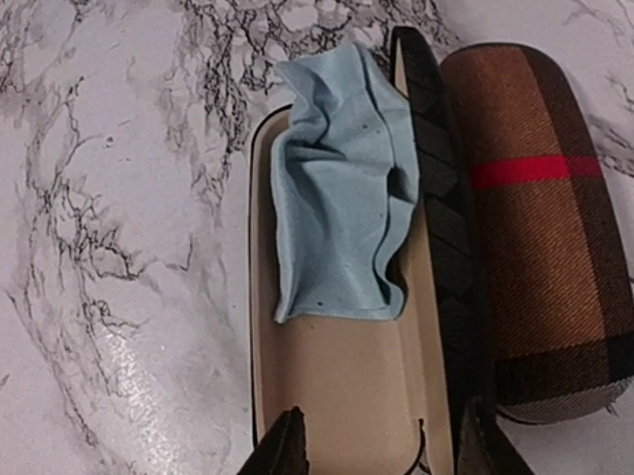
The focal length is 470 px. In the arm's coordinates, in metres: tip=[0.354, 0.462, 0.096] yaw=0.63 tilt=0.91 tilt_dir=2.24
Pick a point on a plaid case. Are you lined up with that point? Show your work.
Plaid case: pixel (566, 343)
Going straight down, the gripper lands at: (393, 422)
Error right in the image: about 0.058 m
Error up in the image: about 0.022 m
Image right, in the arm's axes = (cos(yaw), sin(yaw)) = (cos(0.63), sin(0.63)) = (0.808, 0.589)
Image up, in the arm's axes = (-sin(yaw), cos(yaw)) = (-0.589, 0.808)
Move = error right * image right + error up * image up = 0.058 * (0.808, 0.589) + 0.022 * (-0.589, 0.808) = (0.034, 0.052) m
Target = tip + move = (0.354, 0.462) + (0.034, 0.052) = (0.388, 0.514) m
Length of the move = sqrt(0.034^2 + 0.052^2) = 0.062 m
Lined up (within 0.02 m)? 0.062 >= 0.02, so no
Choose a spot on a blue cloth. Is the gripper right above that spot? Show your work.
Blue cloth: pixel (343, 159)
Going straight down, the gripper lands at: (393, 422)
Error right in the image: about -0.018 m
Error up in the image: about 0.105 m
Image right, in the arm's axes = (cos(yaw), sin(yaw)) = (cos(0.63), sin(0.63)) = (0.808, 0.589)
Image up, in the arm's axes = (-sin(yaw), cos(yaw)) = (-0.589, 0.808)
Move = error right * image right + error up * image up = -0.018 * (0.808, 0.589) + 0.105 * (-0.589, 0.808) = (-0.076, 0.074) m
Target = tip + move = (0.354, 0.462) + (-0.076, 0.074) = (0.278, 0.536) m
Length of the move = sqrt((-0.076)^2 + 0.074^2) = 0.106 m
Lined up (within 0.02 m)? 0.106 >= 0.02, so no
